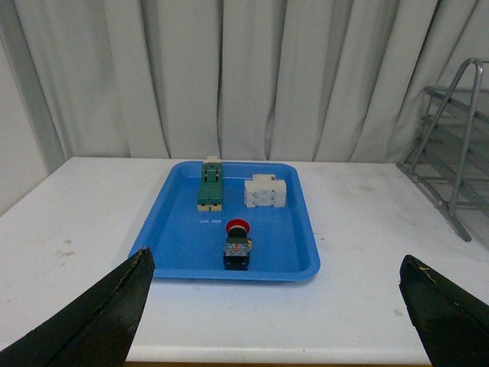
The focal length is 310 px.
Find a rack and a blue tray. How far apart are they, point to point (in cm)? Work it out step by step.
Rack: at (455, 180), depth ≈ 53.8 cm
Blue tray: at (186, 237), depth ≈ 50.2 cm
Offset in the image plane ≈ 48.1 cm
Depth offset = 53.8 − 50.2 = 3.6 cm
Distance = √(offset in the image plane² + depth offset²) = √(48.1² + 3.6²) = 48.2 cm
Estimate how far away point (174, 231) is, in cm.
51.4
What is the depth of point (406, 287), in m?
0.096
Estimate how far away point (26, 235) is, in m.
0.498
